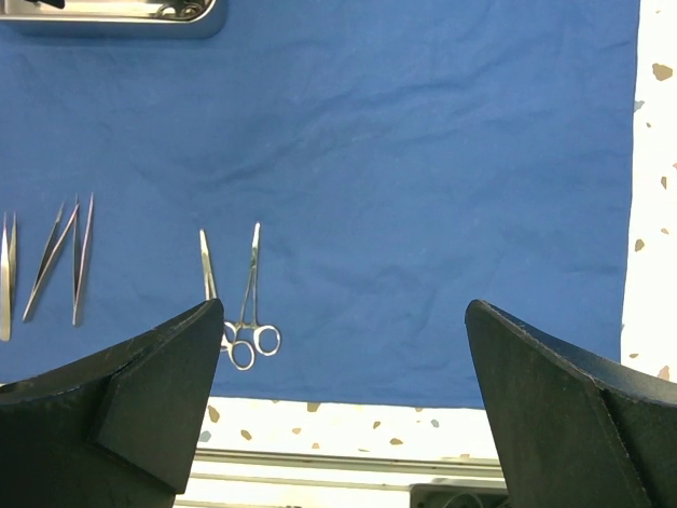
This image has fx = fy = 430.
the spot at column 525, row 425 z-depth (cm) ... 10.0
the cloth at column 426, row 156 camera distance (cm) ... 39.0
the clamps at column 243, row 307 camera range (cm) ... 41.2
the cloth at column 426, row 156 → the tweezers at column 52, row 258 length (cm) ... 38.4
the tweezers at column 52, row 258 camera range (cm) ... 43.0
